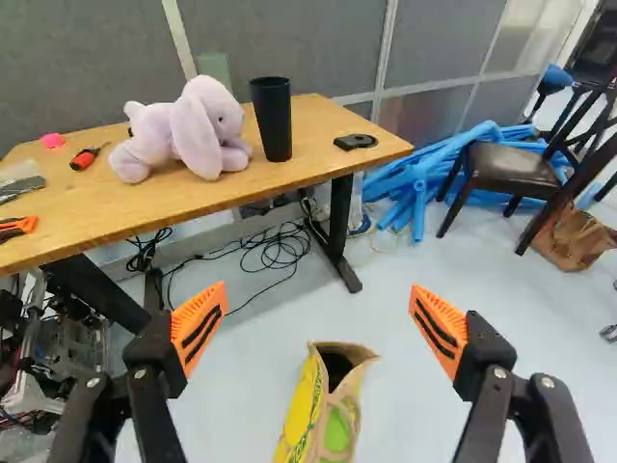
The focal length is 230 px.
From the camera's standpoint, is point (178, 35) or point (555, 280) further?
point (555, 280)

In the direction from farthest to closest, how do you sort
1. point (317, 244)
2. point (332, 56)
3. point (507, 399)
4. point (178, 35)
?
point (317, 244)
point (332, 56)
point (178, 35)
point (507, 399)

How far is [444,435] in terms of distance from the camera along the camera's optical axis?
745 millimetres

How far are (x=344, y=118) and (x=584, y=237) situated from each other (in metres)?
1.329

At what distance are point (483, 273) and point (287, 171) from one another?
3.884 feet

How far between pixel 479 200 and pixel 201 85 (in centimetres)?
172.1

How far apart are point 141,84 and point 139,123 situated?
20.18 inches

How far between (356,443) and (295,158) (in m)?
0.842

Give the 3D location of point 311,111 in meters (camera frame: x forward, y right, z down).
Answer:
(0.829, -0.021, -0.463)

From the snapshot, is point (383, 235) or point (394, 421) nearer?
point (394, 421)

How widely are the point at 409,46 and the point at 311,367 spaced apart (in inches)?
59.20

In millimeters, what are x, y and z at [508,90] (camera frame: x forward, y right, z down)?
(1737, 1460, -1149)

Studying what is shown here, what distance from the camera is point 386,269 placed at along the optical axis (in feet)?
3.968

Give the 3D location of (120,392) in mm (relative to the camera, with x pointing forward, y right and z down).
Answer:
(86, -75, 58)

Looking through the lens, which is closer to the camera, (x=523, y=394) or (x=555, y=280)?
(x=523, y=394)

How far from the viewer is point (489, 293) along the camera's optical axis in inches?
43.74

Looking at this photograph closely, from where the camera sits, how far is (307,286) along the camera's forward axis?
113.4 centimetres

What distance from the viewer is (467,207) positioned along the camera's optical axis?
157.6 centimetres

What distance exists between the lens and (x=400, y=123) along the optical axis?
4.661 feet

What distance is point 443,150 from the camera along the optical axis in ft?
3.943

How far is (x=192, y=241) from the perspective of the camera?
1214 millimetres

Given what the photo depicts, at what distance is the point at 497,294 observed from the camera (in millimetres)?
1107

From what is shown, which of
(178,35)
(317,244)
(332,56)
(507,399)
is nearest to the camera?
(507,399)
